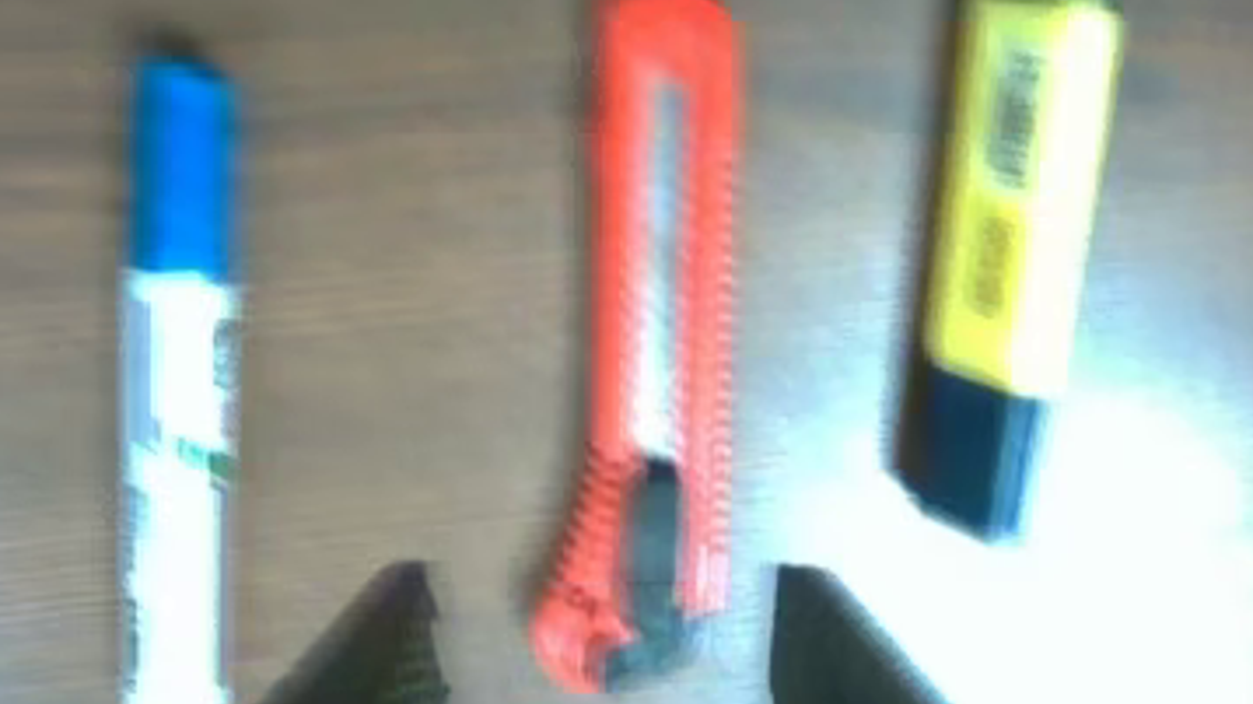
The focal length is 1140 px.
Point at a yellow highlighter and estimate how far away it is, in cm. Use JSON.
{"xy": [1044, 29], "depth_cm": 20.8}
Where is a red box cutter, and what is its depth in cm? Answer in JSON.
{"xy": [638, 583], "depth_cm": 23.3}
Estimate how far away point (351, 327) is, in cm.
22.7
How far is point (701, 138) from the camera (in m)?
0.216
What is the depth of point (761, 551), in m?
0.247
